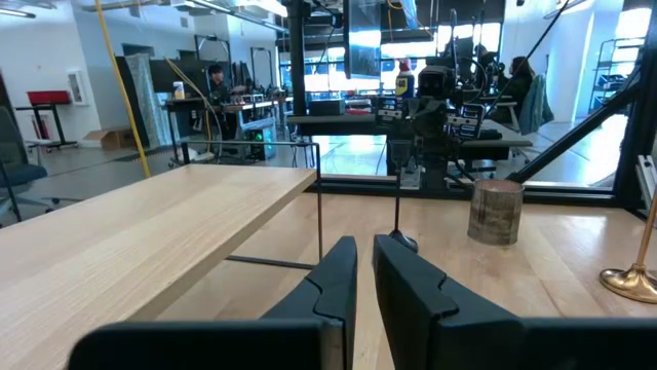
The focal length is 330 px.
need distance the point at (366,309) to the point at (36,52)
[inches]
approximately 228.3 in
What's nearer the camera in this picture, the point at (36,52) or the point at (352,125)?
the point at (352,125)
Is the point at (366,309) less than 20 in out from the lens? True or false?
true
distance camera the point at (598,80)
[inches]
approximately 159.8 in
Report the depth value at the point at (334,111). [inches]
approximately 45.0 in
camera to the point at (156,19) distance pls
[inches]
approximately 169.5 in
